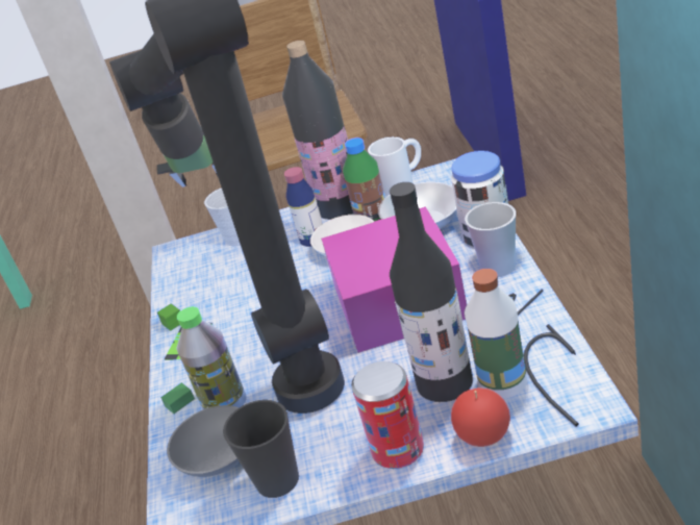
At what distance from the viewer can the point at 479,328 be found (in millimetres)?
1081

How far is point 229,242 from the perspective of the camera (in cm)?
158.2

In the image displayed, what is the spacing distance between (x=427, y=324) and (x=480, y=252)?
0.900 feet

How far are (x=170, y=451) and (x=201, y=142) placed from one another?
474mm

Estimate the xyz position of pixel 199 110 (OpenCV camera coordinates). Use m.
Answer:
(-0.156, -0.157, 0.930)

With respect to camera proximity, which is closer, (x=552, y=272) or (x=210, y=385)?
(x=210, y=385)

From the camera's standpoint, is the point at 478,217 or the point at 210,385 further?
the point at 478,217

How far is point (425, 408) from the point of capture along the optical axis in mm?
1155

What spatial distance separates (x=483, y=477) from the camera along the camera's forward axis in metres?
1.073

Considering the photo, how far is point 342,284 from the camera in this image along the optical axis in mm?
1246

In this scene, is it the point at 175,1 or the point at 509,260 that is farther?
the point at 509,260

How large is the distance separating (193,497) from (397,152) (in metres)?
0.712

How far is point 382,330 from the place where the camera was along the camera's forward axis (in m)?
1.261

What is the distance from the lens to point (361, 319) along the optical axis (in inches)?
48.92

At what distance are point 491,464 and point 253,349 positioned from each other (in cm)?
42.6

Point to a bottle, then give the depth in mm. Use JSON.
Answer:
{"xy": [302, 205], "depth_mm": 1482}

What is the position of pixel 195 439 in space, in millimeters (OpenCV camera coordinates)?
(-205, 234, 1189)

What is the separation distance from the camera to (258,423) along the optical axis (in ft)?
3.606
